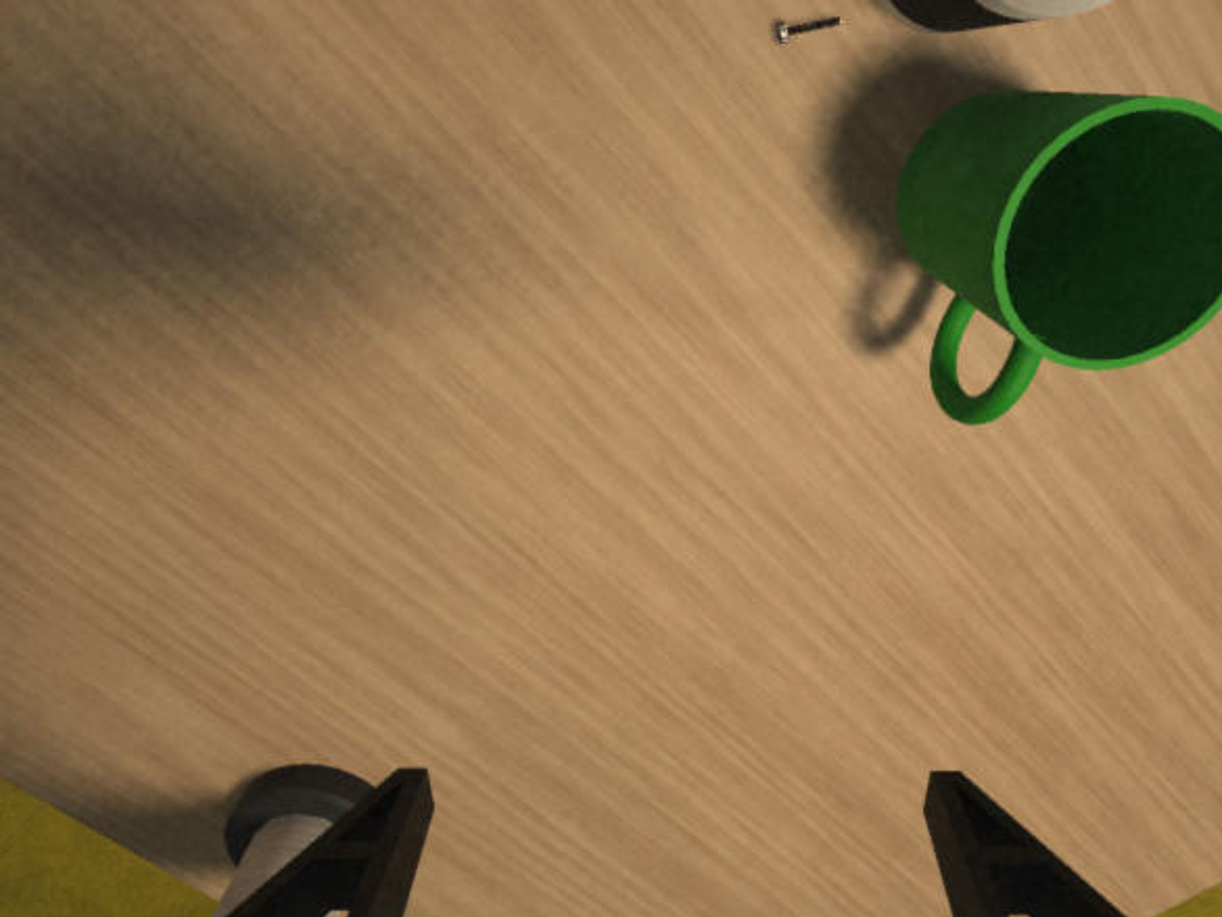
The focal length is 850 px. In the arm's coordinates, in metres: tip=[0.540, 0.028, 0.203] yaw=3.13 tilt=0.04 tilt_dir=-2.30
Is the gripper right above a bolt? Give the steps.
Bolt: pixel (805, 28)
Where the gripper would land: (665, 322)
Offset right in the image ≈ 0.051 m
Offset up in the image ≈ 0.107 m
Image right, in the arm's axes = (cos(yaw), sin(yaw)) = (cos(3.13), sin(3.13)) = (-1.000, 0.012)
Image up, in the arm's axes = (-sin(yaw), cos(yaw)) = (-0.012, -1.000)
Move = offset right × image right + offset up × image up = 0.051 × (-1.000, 0.012) + 0.107 × (-0.012, -1.000) = (-0.052, -0.106) m
Target = tip + move = (0.540, 0.028) + (-0.052, -0.106) = (0.488, -0.078) m
Distance to move = √((-0.052)² + (-0.106)²) = 0.118 m
Lined up (within 0.02 m)? 0.118 ≥ 0.02, so no
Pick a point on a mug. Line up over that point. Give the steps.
Mug: pixel (1078, 232)
Where the gripper would land: (665, 322)
Offset right in the image ≈ 0.159 m
Offset up in the image ≈ 0.036 m
Image right, in the arm's axes = (cos(yaw), sin(yaw)) = (cos(3.13), sin(3.13)) = (-1.000, 0.012)
Image up, in the arm's axes = (-sin(yaw), cos(yaw)) = (-0.012, -1.000)
Move = offset right × image right + offset up × image up = 0.159 × (-1.000, 0.012) + 0.036 × (-0.012, -1.000) = (-0.159, -0.034) m
Target = tip + move = (0.540, 0.028) + (-0.159, -0.034) = (0.381, -0.006) m
Distance to move = √((-0.159)² + (-0.034)²) = 0.163 m
Lined up to begin with (within 0.02 m)? 0.163 ≥ 0.02, so no
